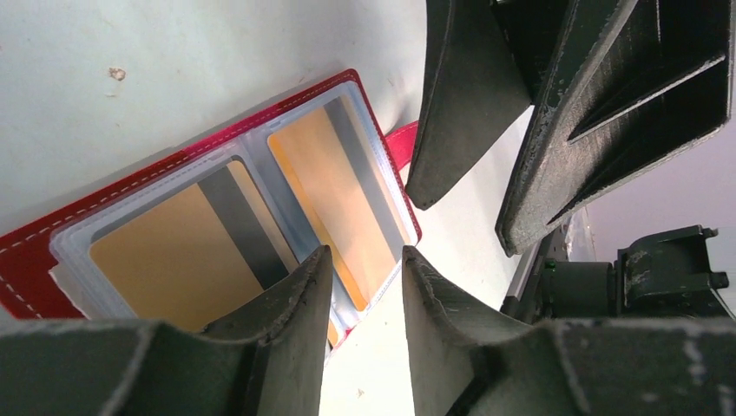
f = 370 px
- Which lies at the greater depth: the spot at <538, 210> or the spot at <326, 225>?
= spot at <326, 225>
- In this picture, how far from the camera is the spot at <336, 228>? (Unit: inches) Roughly is fine. Just the number.
= 6
- Say which is nearer to the lens: the spot at <237, 296> or the spot at <526, 270>.
= spot at <237, 296>
- How much farther from the viewer is the spot at <633, 298> than the spot at <450, 21>? (Unit: inches) Roughly is fine. Just the number.
= 7
